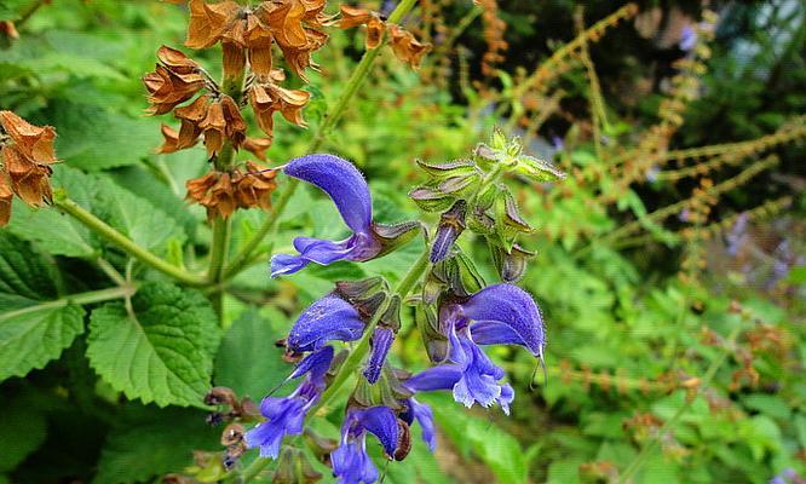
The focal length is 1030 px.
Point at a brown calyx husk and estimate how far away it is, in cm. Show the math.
Position in the image: (232, 190)
Endpoints: (186, 197), (276, 184)
Size in the image = √((276 − 186)² + (197 − 184)²) = 91 px
Real size ≈ 2.6 cm
Distance = focal length × real size ÷ size in the image = 1030 × 2.6 ÷ 91 = 29.4 cm
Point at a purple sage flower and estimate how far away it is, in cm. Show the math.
Position in the image: (350, 212)
Endpoints: (321, 154), (353, 260)
Size in the image = √((353 − 321)² + (260 − 154)²) = 111 px
Real size ≈ 2.9 cm
Distance = focal length × real size ÷ size in the image = 1030 × 2.9 ÷ 111 = 26.9 cm
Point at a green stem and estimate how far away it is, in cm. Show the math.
Position in the image: (369, 330)
Endpoints: (314, 414), (427, 247)
Size in the image = √((427 − 314)² + (414 − 247)²) = 202 px
Real size ≈ 5.4 cm
Distance = focal length × real size ÷ size in the image = 1030 × 5.4 ÷ 202 = 27.5 cm
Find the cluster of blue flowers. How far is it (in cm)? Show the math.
Position in the image: (381, 329)
Endpoints: (357, 170), (376, 479)
Size in the image = √((376 − 357)² + (479 − 170)²) = 310 px
Real size ≈ 7.9 cm
Distance = focal length × real size ÷ size in the image = 1030 × 7.9 ÷ 310 = 26.2 cm
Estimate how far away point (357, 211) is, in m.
0.27
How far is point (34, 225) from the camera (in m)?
0.32
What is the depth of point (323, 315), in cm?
25.6
